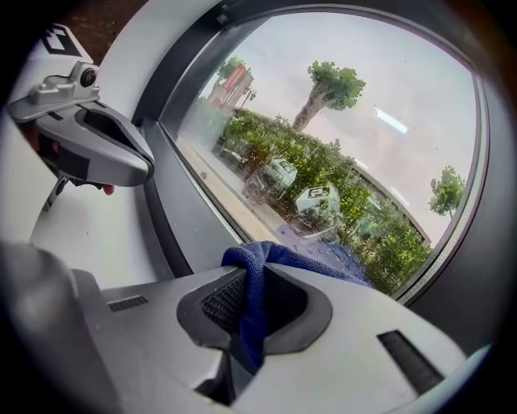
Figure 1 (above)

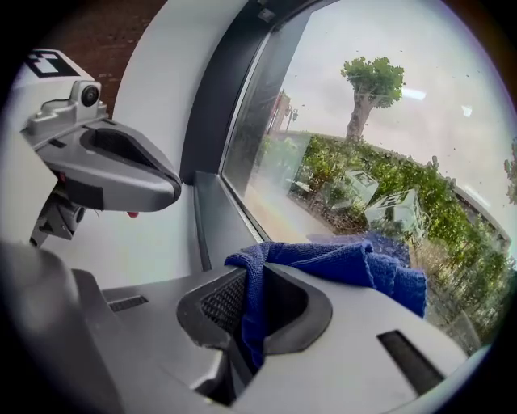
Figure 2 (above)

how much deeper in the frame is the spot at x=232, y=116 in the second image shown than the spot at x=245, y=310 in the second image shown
The depth gap between the spot at x=245, y=310 in the second image shown and the farther spot at x=232, y=116 in the second image shown is 235 millimeters.

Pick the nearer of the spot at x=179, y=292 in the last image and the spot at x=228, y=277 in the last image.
Depth-wise, of the spot at x=179, y=292 in the last image and the spot at x=228, y=277 in the last image, the nearer is the spot at x=179, y=292 in the last image.

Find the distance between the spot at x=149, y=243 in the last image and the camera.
The camera sees the spot at x=149, y=243 in the last image at a depth of 160 millimeters.

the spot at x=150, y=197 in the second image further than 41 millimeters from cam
yes

